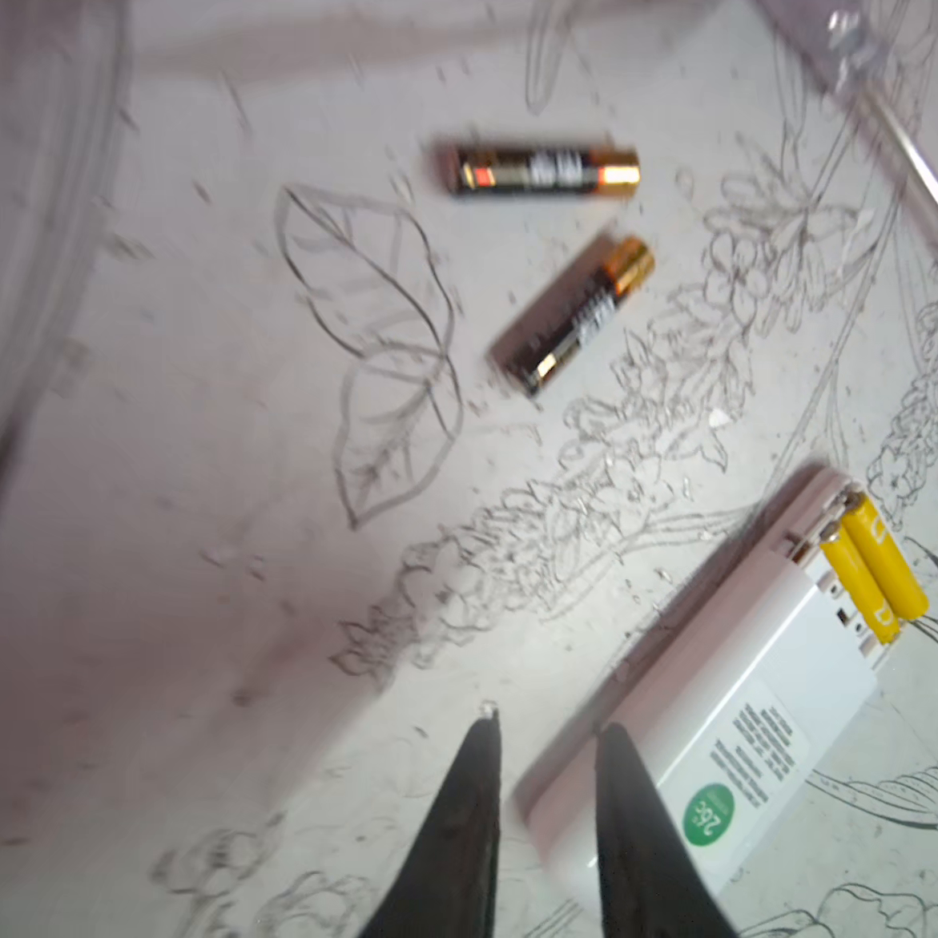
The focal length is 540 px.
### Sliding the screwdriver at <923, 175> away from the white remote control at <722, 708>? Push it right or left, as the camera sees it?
right

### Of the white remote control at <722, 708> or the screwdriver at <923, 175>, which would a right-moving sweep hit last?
the screwdriver

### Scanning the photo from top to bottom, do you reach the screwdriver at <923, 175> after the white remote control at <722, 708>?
no

